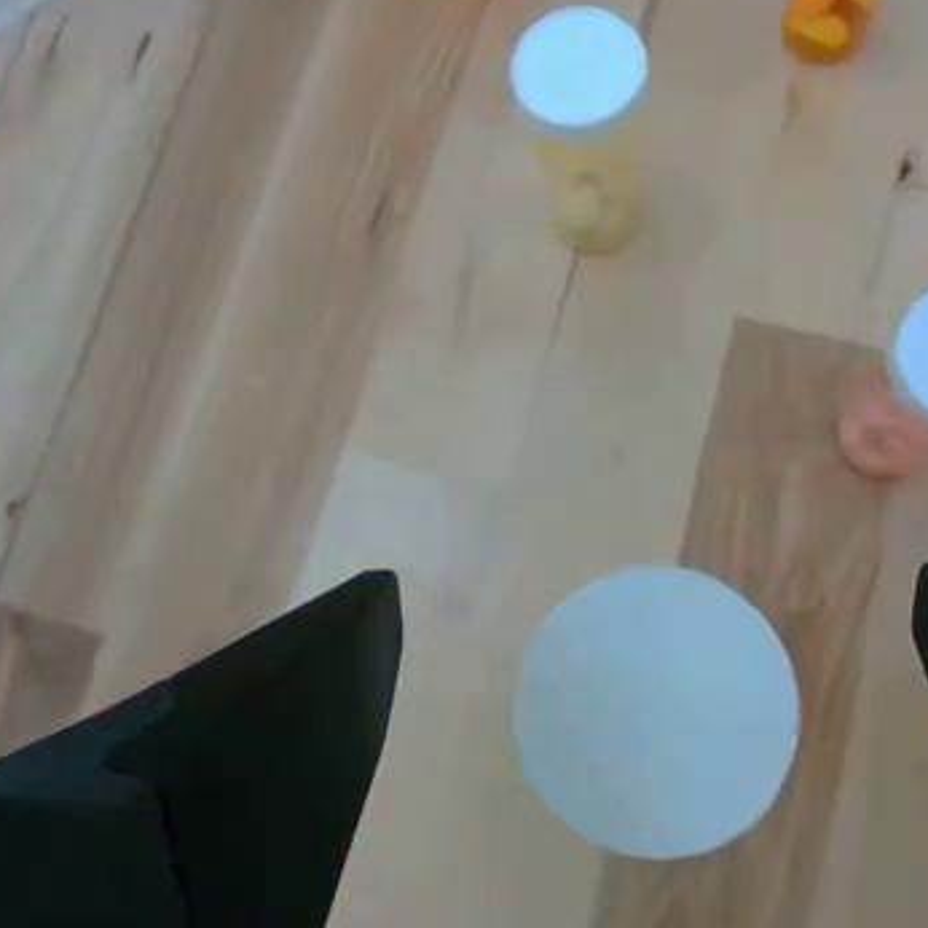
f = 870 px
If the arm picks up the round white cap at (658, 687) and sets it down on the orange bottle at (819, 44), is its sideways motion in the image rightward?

yes

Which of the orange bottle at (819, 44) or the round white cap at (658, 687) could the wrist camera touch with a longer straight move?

the orange bottle

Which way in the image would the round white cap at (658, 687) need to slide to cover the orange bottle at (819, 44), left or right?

right

